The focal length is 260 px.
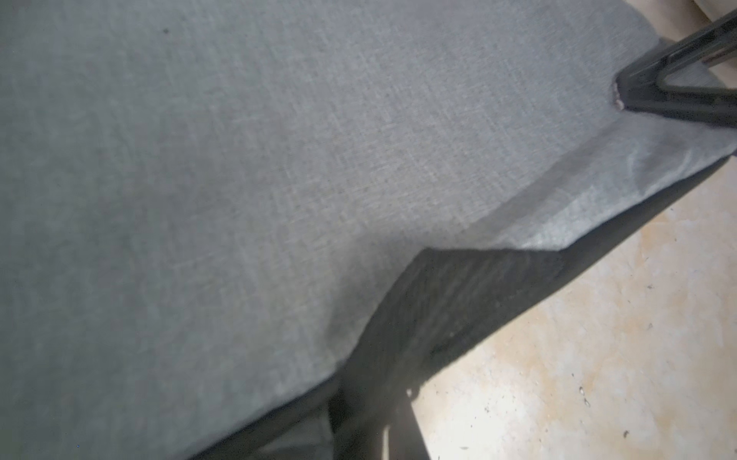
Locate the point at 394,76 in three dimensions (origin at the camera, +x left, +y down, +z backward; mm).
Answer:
(-10, -67, -117)

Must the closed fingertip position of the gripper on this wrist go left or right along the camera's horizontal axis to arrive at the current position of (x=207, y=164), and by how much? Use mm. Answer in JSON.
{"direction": "left", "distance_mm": 61}

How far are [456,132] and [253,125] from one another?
0.087 metres

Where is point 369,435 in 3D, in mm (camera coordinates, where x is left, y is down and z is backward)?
(0, 50, -68)

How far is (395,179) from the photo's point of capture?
4.09 inches

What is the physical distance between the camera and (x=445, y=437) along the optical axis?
0.139 meters

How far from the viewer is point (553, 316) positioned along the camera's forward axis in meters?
0.164

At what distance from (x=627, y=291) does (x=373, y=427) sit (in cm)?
20.5

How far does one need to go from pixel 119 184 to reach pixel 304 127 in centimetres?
6.7

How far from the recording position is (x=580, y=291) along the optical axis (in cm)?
17.1

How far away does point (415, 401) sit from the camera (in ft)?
0.464

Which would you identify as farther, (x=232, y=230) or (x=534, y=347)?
(x=534, y=347)

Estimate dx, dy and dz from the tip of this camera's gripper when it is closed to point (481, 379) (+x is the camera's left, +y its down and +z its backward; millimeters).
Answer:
(-64, 29, -54)

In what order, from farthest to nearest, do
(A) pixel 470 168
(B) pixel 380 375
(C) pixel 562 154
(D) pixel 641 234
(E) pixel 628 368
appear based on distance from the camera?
(D) pixel 641 234 > (E) pixel 628 368 > (C) pixel 562 154 > (A) pixel 470 168 > (B) pixel 380 375

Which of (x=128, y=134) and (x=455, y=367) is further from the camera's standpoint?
(x=455, y=367)

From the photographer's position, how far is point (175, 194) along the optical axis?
0.303 ft

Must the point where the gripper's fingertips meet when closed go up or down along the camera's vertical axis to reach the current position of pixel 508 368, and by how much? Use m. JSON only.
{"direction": "down", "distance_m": 0.025}

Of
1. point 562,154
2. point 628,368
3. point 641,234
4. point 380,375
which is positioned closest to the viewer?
point 380,375

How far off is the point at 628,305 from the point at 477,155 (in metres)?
0.158

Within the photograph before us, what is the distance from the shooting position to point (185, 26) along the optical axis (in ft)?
0.345

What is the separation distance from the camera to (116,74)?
0.320 ft

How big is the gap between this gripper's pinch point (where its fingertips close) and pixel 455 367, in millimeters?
75

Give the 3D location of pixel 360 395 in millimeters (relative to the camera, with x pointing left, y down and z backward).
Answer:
(4, 49, -83)

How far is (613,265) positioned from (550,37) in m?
0.145

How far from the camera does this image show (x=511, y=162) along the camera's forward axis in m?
0.129

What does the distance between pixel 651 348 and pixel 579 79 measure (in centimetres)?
17.0
